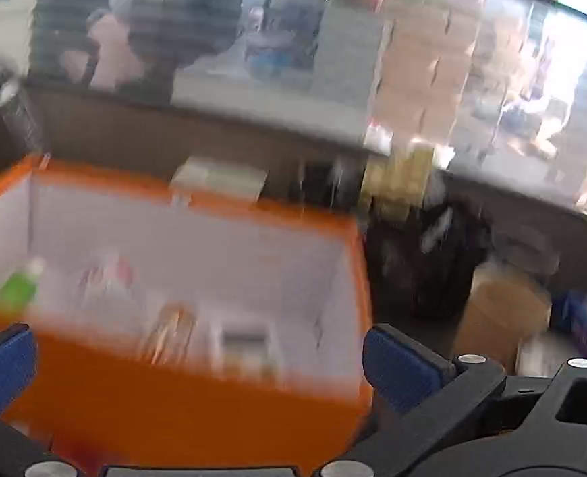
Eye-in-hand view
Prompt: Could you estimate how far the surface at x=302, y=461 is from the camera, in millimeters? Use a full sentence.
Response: From the lens, the surface at x=302, y=461 is about 268 mm away.

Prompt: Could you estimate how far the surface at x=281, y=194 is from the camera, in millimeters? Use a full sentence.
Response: From the lens, the surface at x=281, y=194 is about 577 mm away.

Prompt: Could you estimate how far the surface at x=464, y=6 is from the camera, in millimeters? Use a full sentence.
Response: From the lens, the surface at x=464, y=6 is about 475 mm away.

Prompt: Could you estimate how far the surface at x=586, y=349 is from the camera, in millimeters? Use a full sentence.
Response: From the lens, the surface at x=586, y=349 is about 422 mm away.

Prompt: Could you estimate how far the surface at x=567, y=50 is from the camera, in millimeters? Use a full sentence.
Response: From the lens, the surface at x=567, y=50 is about 478 mm away.

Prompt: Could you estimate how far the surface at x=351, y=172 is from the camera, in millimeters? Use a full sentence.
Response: From the lens, the surface at x=351, y=172 is about 534 mm away.

